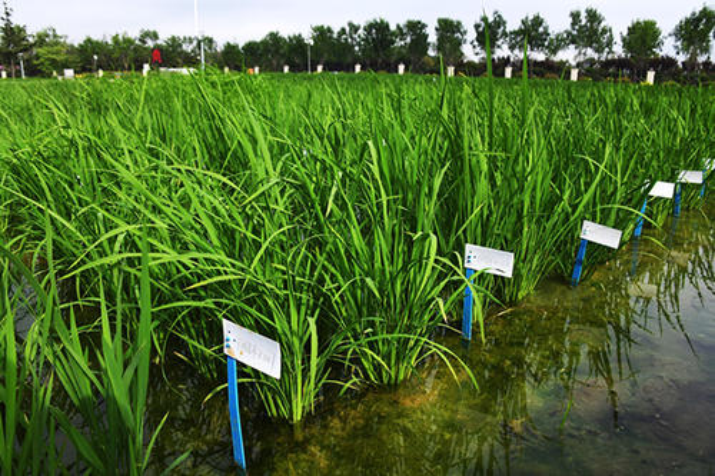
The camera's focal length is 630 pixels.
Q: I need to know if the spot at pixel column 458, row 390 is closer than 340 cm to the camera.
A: yes
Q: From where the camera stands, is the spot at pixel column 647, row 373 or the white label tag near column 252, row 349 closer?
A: white label tag near column 252, row 349
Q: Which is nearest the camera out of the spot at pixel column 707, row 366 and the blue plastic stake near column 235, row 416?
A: blue plastic stake near column 235, row 416
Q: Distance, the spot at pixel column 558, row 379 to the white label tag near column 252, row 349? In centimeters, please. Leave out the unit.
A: 76
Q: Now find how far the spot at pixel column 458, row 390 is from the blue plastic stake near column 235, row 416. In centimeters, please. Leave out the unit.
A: 55
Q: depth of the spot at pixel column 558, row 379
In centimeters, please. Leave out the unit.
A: 149
